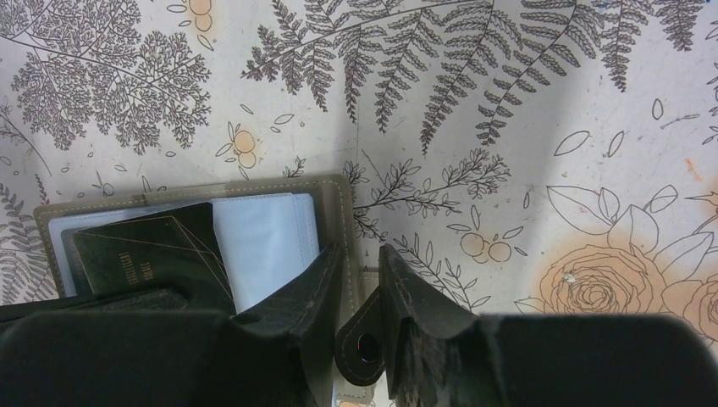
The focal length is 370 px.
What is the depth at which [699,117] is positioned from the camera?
11.4 cm

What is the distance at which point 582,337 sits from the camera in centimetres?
3.2

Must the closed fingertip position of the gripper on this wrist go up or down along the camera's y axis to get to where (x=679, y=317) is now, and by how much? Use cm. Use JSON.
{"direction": "down", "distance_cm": 2.0}

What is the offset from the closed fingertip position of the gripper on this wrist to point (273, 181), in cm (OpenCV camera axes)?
(-3.8, -2.9, 1.0)

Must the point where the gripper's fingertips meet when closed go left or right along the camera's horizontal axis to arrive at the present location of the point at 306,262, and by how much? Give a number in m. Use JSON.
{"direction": "left", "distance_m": 0.023}

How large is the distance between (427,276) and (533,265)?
40 mm

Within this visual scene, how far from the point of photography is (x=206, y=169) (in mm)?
168

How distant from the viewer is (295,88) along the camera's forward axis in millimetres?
148

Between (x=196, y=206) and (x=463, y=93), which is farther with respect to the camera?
(x=196, y=206)

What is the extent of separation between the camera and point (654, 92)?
0.116m

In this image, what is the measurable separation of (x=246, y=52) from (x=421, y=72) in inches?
2.87

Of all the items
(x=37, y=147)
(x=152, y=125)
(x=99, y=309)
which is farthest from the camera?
(x=37, y=147)

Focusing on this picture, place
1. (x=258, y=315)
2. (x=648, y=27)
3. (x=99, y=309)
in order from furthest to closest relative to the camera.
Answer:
(x=99, y=309), (x=648, y=27), (x=258, y=315)

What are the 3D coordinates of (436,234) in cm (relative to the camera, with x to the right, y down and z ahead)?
(2.9, 1.1, 14.5)

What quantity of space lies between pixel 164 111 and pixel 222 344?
163 mm

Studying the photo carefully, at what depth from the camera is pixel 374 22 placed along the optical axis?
13.4 cm

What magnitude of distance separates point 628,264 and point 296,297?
11.7 cm

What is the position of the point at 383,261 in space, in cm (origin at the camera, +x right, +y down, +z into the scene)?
(0.7, 1.9, 12.9)

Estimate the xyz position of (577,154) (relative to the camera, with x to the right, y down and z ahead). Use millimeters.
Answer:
(74, -18, 125)

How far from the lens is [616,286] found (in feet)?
0.428

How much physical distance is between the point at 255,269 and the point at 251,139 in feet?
0.190

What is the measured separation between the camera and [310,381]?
67 millimetres

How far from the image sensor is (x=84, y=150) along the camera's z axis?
0.185 metres

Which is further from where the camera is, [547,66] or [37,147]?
[37,147]

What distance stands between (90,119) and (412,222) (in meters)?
0.167

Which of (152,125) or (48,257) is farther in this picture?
(48,257)

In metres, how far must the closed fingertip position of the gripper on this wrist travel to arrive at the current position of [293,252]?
0.031
